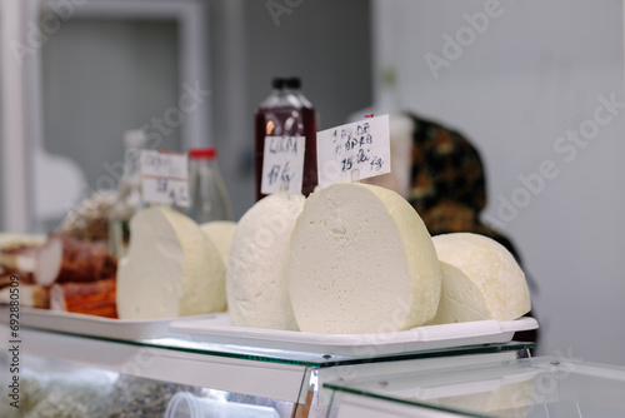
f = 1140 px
How far are the small bottle with red lid seen at column 206, row 188 and the paper note seen at column 283, row 164 from each other? A rough figure will do.

43 centimetres.

Is it the case that the small bottle with red lid seen at column 206, row 188 is closer to the camera than the dark red bottle seen at column 286, row 124? Answer yes or no.

No.

distance from camera to the white cheese seen at column 361, row 263? A rough figure will do.

139 centimetres.

In this picture, how far from the camera is the glass bottle seen at column 128, row 193? A rough figure will do.

201 centimetres.

Which sits closer to the camera, pixel column 454, row 294 or pixel column 55, row 250, in this frame?

Pixel column 454, row 294.

